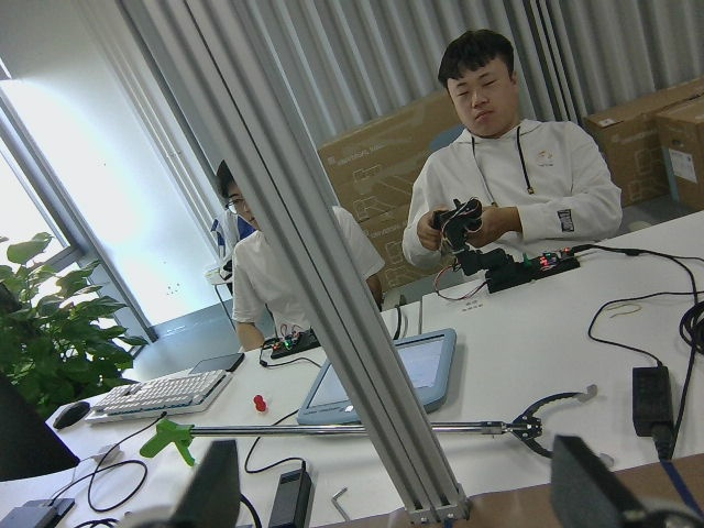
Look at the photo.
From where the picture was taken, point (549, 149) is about 1.4 m away.
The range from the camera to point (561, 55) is 2.9 m.
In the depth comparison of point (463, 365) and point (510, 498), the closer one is point (510, 498).
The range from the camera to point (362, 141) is 2.8 m.
